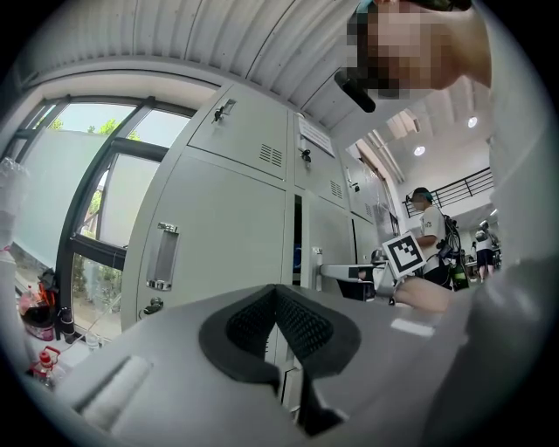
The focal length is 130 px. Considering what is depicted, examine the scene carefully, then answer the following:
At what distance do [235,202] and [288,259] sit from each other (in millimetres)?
171

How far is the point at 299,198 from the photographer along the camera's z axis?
361 millimetres

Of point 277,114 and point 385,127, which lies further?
point 385,127

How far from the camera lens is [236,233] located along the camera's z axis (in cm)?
24.7

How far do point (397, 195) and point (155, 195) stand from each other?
7336 mm

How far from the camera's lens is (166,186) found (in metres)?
0.196

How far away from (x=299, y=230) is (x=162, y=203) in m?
0.300

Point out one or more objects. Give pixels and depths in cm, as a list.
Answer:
- slit (297,248): 31.3 cm

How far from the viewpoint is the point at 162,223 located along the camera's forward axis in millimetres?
181

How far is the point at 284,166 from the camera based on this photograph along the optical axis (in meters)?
0.366

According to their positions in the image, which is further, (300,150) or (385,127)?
(385,127)

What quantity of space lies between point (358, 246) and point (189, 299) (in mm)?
545

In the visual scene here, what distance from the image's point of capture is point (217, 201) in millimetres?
242

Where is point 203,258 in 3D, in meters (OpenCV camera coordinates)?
(-0.128, 0.064, 0.204)

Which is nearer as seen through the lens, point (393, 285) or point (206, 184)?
point (393, 285)

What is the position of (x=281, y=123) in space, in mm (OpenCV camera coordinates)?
(13, -371, 430)

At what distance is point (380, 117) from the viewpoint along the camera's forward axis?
3.389 feet

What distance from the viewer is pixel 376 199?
77.9 cm
